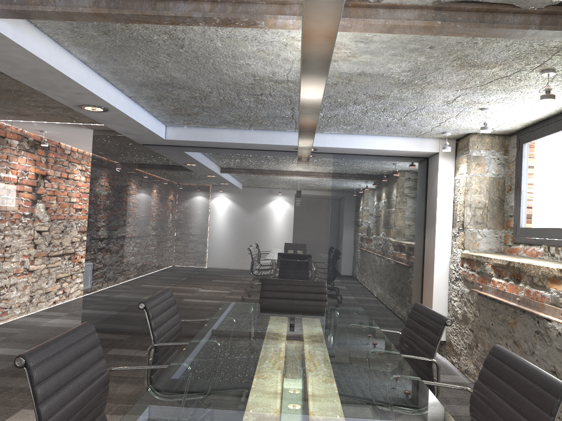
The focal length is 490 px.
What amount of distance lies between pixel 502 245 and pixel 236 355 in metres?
3.26

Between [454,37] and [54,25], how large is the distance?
192cm

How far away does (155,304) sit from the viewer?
2.41 metres

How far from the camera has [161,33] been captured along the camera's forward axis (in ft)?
7.89

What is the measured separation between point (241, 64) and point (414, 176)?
2.86 metres

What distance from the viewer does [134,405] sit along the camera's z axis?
1366 mm

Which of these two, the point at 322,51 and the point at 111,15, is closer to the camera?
the point at 322,51

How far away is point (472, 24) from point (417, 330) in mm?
1492

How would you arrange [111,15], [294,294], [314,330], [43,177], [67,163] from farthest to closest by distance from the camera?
[67,163] → [43,177] → [294,294] → [314,330] → [111,15]

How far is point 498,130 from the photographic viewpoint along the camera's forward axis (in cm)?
422

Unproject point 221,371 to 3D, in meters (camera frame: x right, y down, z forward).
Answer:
(-0.21, 0.57, 1.71)

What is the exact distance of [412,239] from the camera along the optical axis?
5092mm

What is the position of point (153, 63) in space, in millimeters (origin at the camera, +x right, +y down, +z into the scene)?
(-753, -873, 2883)

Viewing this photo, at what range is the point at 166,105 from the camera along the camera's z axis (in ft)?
13.0

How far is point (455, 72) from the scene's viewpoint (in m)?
2.76

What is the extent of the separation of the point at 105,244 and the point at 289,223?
1.98 m

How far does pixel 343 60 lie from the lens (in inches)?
105

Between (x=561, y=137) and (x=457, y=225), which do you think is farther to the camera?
(x=457, y=225)

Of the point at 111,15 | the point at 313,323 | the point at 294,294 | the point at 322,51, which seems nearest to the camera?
the point at 322,51

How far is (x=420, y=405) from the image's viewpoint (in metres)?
1.48

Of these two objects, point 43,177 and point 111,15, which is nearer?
point 111,15

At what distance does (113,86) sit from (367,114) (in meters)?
1.94

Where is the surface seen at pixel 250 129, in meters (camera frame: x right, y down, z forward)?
(-0.30, -0.80, 4.79)
